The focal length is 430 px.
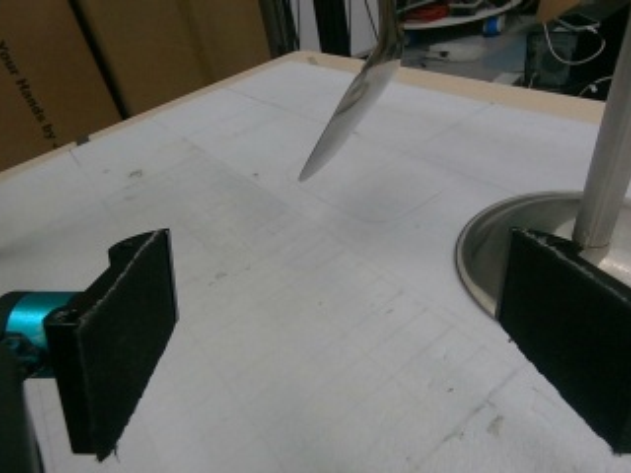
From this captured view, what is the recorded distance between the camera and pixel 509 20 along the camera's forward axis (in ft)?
9.656

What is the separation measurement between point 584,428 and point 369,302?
0.400 ft

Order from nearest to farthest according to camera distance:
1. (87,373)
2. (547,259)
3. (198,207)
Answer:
(87,373)
(547,259)
(198,207)

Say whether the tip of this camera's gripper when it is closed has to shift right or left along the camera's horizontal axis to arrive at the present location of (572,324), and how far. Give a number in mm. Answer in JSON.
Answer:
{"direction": "right", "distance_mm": 44}

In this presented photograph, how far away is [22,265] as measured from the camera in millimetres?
374

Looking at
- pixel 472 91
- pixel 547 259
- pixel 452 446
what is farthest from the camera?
pixel 472 91

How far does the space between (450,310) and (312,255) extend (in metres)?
0.106

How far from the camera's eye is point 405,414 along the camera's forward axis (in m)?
0.210

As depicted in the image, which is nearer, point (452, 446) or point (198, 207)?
point (452, 446)

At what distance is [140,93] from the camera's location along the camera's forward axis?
5.526 feet

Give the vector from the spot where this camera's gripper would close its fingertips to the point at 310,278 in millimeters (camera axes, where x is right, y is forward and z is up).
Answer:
(-6, 184, -23)

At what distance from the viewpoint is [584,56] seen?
1.536m

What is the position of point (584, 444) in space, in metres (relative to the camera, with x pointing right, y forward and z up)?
(0.114, 0.187, -0.088)

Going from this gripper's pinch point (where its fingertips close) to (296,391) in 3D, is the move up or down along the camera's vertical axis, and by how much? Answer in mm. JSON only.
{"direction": "down", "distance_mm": 77}

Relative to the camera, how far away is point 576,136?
1.246ft

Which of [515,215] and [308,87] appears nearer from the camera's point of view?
[515,215]

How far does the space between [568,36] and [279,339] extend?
1.715 metres

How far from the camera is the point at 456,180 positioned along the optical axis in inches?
14.17

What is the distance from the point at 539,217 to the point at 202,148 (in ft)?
1.196

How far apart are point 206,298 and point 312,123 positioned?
0.923 ft

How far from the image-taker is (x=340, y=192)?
377 millimetres

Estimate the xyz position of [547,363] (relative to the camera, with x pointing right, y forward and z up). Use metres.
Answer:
(0.046, 0.088, -0.025)

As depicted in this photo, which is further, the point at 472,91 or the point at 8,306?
the point at 472,91

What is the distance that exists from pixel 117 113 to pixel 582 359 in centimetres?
188.2

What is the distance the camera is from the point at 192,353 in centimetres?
26.1

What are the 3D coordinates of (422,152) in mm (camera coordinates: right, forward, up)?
(99, 405, 78)

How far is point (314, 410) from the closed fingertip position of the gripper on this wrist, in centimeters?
13.4
